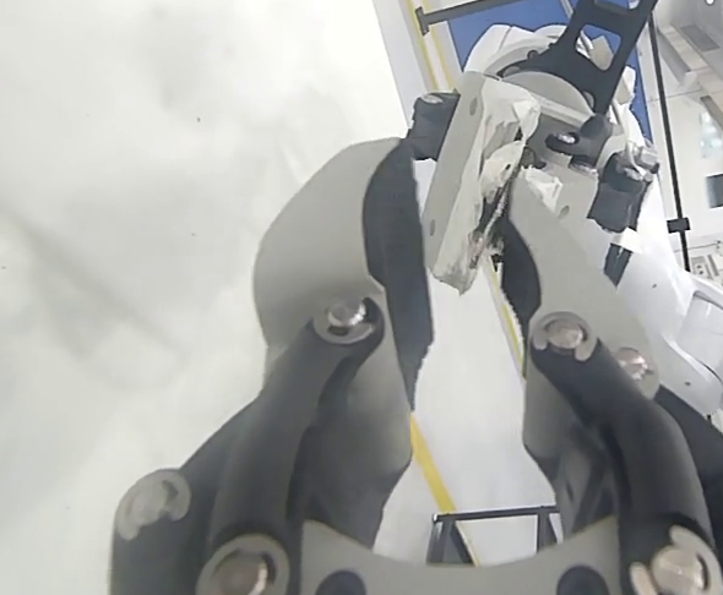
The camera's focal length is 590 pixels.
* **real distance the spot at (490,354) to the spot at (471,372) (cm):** 48.9
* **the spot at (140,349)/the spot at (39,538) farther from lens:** spot at (140,349)
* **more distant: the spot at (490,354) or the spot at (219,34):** spot at (490,354)
